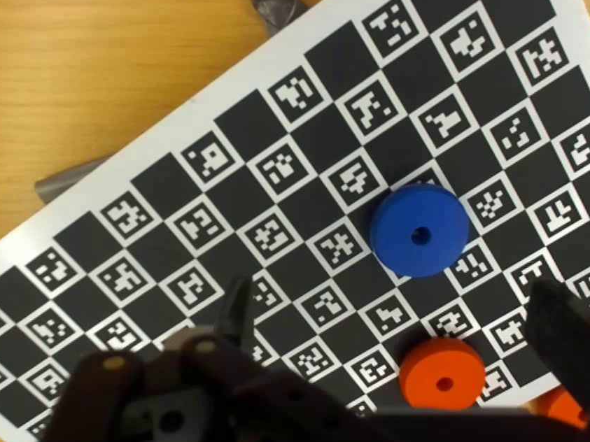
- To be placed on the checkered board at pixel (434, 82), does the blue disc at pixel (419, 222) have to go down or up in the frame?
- Up.
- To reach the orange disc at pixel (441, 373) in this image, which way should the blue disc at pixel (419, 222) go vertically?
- Down.
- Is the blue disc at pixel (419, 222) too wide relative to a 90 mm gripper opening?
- No.
